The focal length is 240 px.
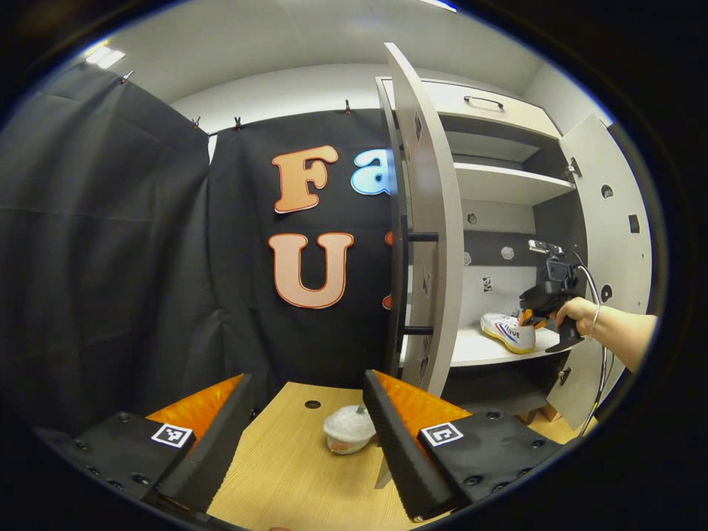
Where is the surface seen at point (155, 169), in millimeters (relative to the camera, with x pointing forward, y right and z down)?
(595, -739, -442)

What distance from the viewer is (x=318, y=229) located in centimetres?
97.0

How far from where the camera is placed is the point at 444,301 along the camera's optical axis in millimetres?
196

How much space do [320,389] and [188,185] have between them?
121.7 centimetres

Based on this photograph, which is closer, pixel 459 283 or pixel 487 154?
pixel 459 283

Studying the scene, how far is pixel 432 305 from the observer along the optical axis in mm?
247

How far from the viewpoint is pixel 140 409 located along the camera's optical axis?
0.367m

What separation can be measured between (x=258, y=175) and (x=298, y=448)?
127.7 cm

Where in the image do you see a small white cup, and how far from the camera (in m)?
(349, 429), 0.465 m

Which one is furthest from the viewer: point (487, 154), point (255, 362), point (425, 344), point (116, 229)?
point (255, 362)

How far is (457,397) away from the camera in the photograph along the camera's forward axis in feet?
1.718

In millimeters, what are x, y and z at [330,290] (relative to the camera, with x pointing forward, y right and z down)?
(967, -95, 116)

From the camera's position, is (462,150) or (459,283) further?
(462,150)

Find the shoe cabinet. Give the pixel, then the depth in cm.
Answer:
(501, 192), 55.6 cm

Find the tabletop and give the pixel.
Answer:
(287, 472)

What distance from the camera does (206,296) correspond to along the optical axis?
85.5cm

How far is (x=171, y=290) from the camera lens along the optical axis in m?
0.651

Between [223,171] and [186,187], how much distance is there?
261 mm

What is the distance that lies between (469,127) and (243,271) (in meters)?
1.104

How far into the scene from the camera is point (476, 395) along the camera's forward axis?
0.521 m
